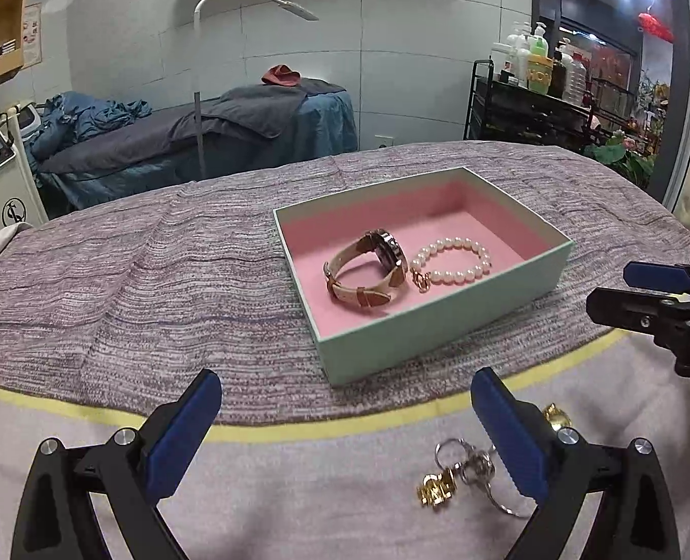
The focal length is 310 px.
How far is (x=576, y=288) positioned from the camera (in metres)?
0.215

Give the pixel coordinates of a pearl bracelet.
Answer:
[452,260]

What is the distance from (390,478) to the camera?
134 mm

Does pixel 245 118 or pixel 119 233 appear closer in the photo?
pixel 119 233

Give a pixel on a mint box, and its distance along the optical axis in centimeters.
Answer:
[447, 331], 18.5 centimeters

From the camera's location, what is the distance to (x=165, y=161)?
817 mm

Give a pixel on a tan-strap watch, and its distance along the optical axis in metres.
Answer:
(371, 271), 0.258 metres

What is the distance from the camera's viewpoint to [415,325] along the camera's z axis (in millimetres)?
167

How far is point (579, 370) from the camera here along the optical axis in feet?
0.526

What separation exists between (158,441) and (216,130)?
33.04 inches

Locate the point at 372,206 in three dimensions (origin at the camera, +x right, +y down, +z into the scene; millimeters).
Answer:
(25, -67, 281)

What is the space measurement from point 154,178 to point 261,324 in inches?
36.66

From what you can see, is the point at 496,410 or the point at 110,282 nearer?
the point at 496,410

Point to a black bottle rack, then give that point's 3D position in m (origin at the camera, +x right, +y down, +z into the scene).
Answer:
[538,106], at (0.558, -0.500, 0.666)

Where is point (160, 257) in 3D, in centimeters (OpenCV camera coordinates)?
(-19.0, -2.3, 28.2)

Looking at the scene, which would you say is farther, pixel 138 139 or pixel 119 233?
pixel 138 139

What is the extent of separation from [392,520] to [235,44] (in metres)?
1.730

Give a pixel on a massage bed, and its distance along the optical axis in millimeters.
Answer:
(203, 126), 711 millimeters

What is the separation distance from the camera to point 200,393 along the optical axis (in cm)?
9.1

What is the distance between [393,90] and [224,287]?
1293 millimetres

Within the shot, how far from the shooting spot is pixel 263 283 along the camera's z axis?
255 millimetres

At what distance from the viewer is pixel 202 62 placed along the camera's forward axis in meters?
1.218
